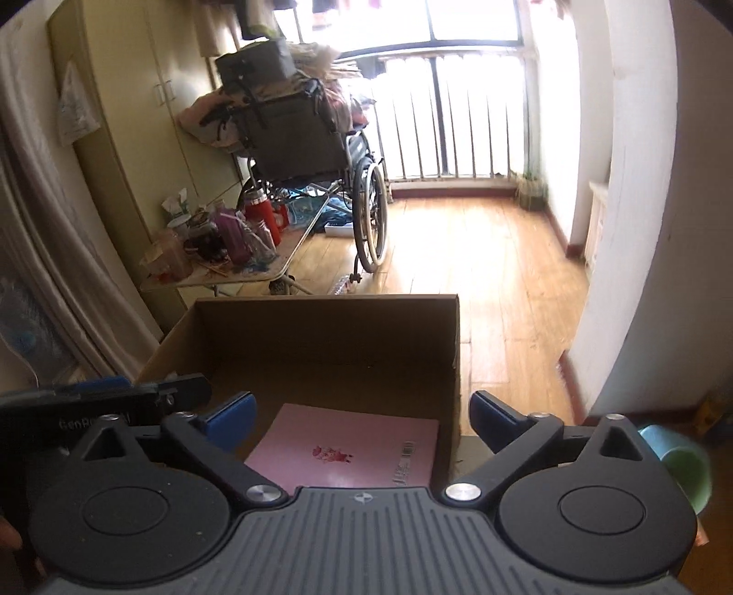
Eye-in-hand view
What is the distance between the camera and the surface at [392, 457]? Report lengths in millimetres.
From the viewpoint of this photo, the surface at [392, 457] is 332 mm away.
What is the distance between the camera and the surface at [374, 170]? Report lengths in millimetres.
From the viewpoint of this photo, the surface at [374, 170] is 1565 mm away.
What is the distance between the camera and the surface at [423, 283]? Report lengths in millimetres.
From the viewpoint of this photo, the surface at [423, 283] is 1494 mm away.
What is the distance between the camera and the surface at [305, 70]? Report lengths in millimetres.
From the viewpoint of this photo, the surface at [305, 70] is 1015 mm away.
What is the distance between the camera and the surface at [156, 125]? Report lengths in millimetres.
From the viewpoint of this photo, the surface at [156, 125] is 1017 mm away.
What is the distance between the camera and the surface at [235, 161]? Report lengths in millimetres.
From the viewpoint of this photo, the surface at [235, 161] is 1541 mm away.
